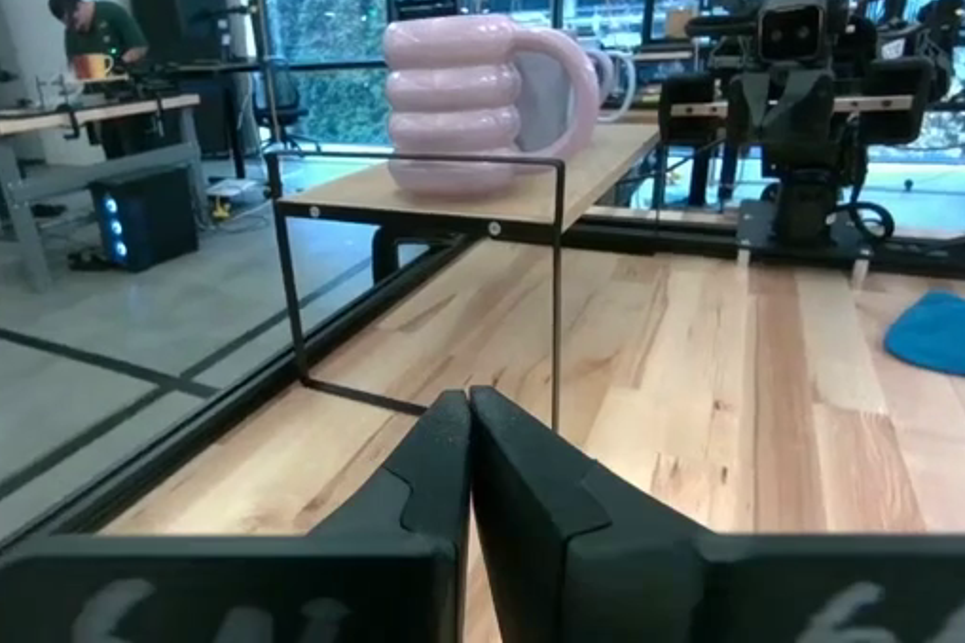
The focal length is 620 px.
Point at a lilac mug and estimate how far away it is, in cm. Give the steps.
Pixel: (448, 54)
Edges: (387, 80), (598, 90)
Size in pixels = √((598 − 387)² + (90 − 80)²) = 211 px
Actual size ≈ 12.7 cm
Depth = focal length × actual size / size in pixels = 620 × 12.7 / 211 = 37.3 cm
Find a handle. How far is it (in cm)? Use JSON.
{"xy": [541, 38], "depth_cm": 35.9}
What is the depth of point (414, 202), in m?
0.394
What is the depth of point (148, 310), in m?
2.876
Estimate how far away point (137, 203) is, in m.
3.219
